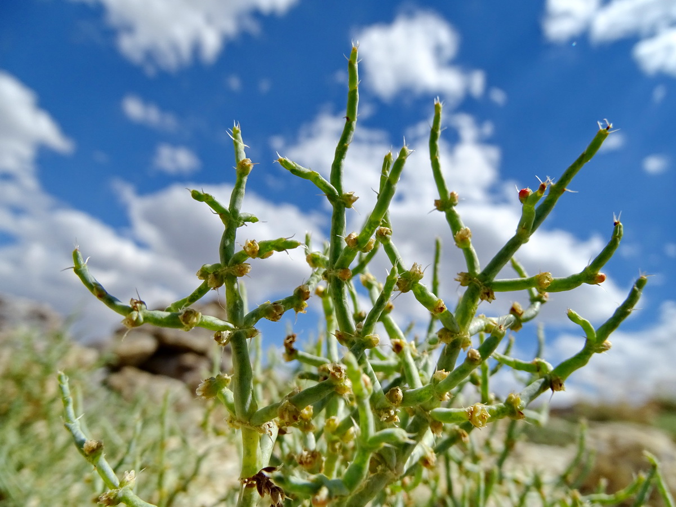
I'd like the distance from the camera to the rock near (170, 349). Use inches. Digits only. 167.9
